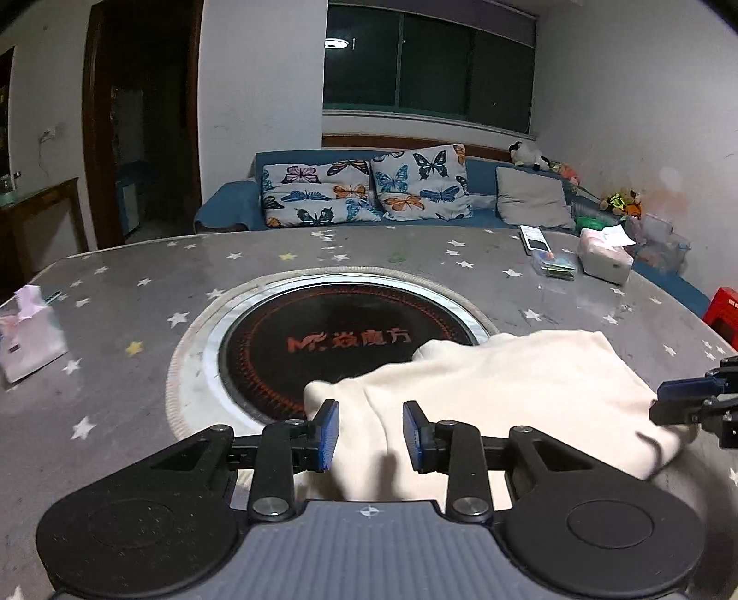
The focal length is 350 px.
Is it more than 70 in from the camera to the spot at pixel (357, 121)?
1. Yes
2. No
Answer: 1.
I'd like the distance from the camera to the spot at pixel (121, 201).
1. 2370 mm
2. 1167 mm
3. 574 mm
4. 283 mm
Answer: 1.
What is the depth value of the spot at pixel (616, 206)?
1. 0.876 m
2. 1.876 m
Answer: 2.
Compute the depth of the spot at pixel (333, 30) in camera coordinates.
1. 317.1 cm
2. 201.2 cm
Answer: 2.
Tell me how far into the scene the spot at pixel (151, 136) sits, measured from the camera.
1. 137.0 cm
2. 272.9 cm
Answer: 2.
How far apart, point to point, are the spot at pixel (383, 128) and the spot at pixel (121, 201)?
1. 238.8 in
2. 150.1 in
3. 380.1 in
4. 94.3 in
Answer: 4.
